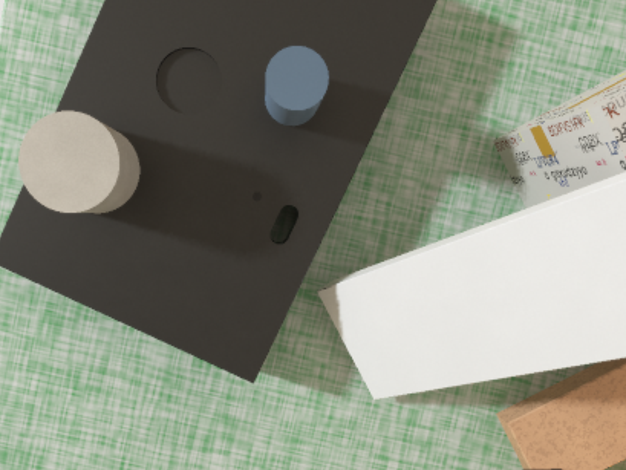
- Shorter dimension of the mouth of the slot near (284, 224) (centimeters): 1.0
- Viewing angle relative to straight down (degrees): 4
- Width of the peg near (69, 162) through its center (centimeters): 4.3
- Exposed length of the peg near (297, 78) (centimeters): 5.3
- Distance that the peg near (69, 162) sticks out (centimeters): 5.0
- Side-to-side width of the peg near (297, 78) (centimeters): 2.7
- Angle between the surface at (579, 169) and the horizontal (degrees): 90
